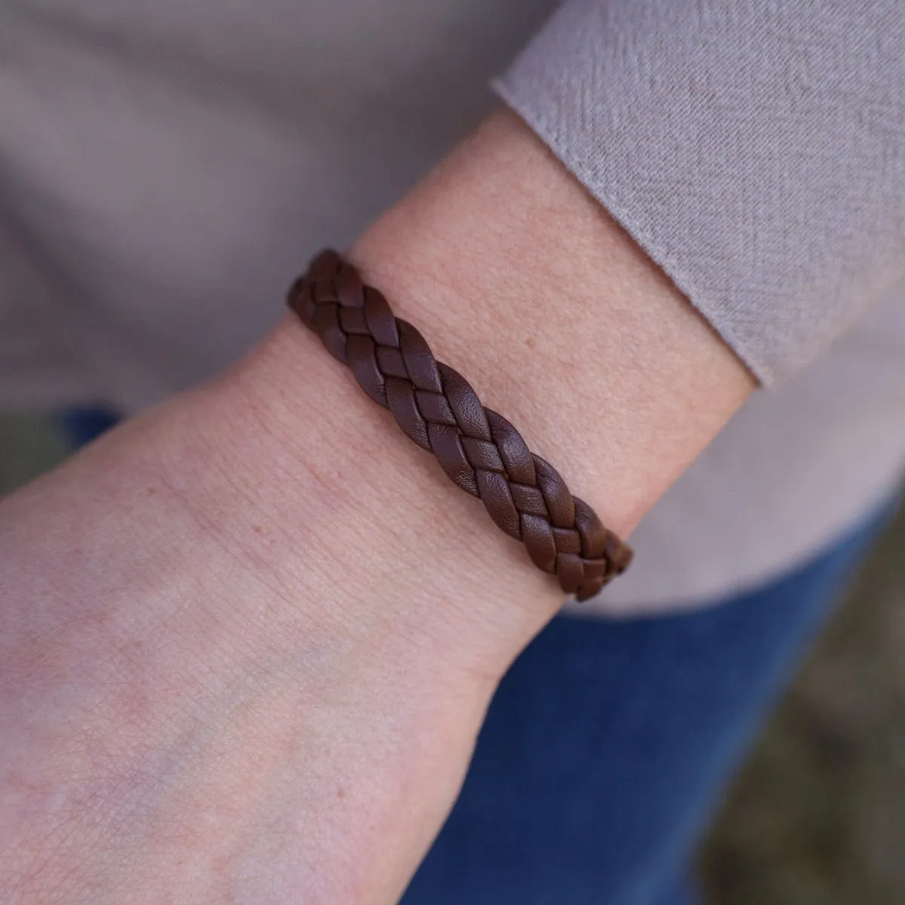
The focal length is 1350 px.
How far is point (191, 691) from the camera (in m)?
0.19
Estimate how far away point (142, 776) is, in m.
0.18
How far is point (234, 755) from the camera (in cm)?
18.6
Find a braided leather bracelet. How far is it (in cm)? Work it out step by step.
Pixel: (456, 427)
Edges: (307, 272), (608, 579)
Apparent size = √((608 − 307)² + (579 − 272)²) = 430 px
True size ≈ 6.0 cm
Depth = focal length × true size / apparent size = 1350 × 6.0 / 430 = 18.8 cm
